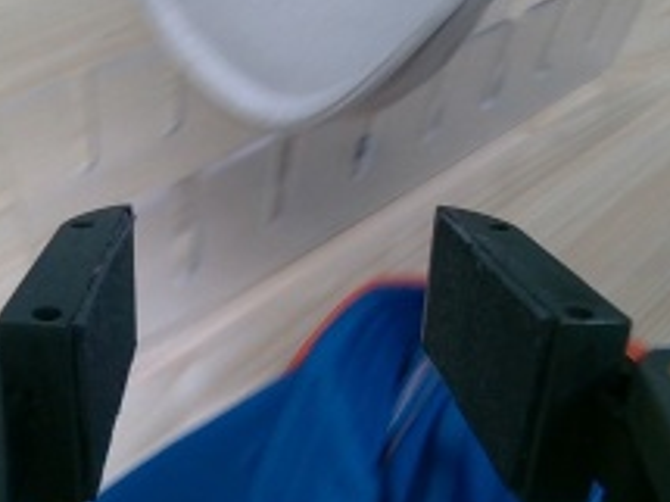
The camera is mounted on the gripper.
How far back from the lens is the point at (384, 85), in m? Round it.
0.18 metres
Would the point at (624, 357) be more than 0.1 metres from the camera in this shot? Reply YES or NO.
NO
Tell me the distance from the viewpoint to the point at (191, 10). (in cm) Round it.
21 centimetres
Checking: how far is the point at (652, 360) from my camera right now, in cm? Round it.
8 centimetres
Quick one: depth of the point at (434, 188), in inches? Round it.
12 inches
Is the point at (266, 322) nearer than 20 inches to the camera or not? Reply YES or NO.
YES
